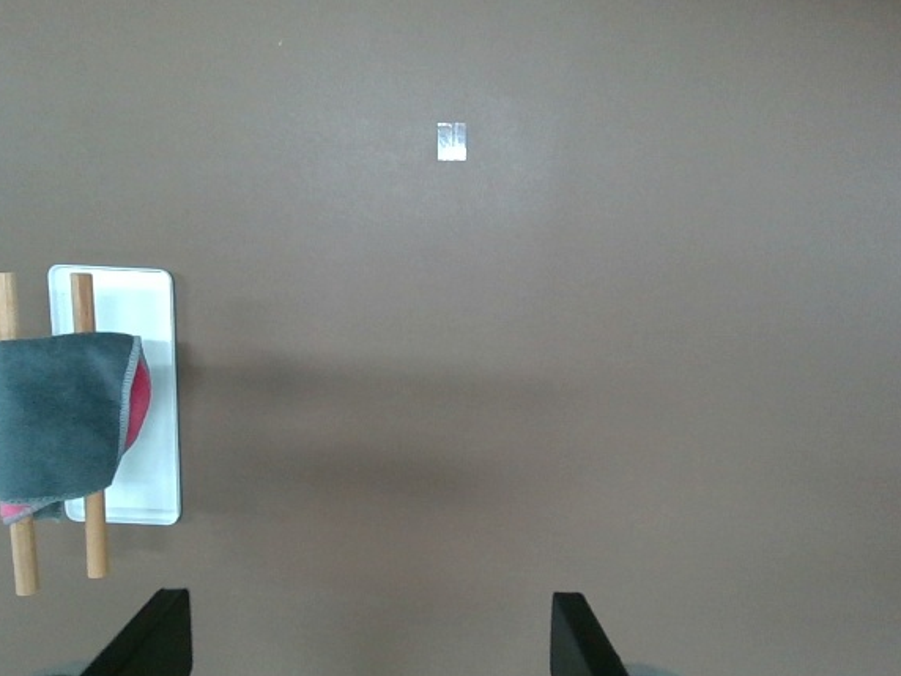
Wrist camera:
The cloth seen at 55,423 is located 36.1 centimeters from the end effector's fingertips.
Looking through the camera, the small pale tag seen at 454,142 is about 51.6 centimeters away.
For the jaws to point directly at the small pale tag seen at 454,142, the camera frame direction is up.
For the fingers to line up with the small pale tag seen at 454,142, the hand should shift 4.5 centimeters to the right.
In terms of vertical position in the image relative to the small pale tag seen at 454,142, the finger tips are further down.
